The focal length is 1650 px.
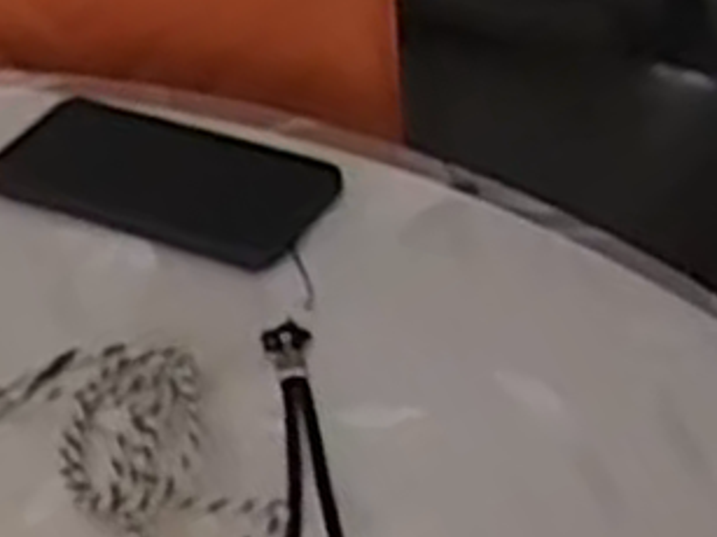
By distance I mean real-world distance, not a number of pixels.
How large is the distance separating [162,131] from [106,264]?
0.303 ft

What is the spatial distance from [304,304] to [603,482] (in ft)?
0.493

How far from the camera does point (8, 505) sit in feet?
2.048

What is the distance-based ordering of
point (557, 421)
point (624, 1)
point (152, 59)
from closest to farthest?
1. point (557, 421)
2. point (152, 59)
3. point (624, 1)

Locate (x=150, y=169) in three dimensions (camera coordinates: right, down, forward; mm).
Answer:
(-94, -45, 771)

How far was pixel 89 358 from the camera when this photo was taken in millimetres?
672

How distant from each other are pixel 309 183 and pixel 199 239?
0.190 ft

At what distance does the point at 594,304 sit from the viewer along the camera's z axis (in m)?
0.678

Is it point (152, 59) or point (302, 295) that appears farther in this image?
point (152, 59)

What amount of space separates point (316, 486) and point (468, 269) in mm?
135

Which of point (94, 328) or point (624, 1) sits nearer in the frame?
point (94, 328)

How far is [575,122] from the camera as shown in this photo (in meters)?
1.326

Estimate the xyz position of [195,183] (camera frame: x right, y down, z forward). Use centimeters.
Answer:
(-7.4, -3.8, 76.2)

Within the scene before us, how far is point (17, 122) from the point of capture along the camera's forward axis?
2.629ft

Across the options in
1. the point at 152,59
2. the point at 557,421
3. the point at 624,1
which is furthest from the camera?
the point at 624,1

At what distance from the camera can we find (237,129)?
78.7 centimetres

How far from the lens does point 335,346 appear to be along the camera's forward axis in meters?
0.671

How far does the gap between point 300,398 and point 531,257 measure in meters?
0.121

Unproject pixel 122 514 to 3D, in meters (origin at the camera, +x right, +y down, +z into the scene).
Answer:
(-0.086, 0.090, 0.610)

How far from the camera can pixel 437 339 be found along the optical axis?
0.675 m

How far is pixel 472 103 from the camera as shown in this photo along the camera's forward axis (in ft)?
4.470

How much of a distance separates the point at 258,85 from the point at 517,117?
1.553ft

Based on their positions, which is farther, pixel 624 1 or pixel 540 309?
pixel 624 1
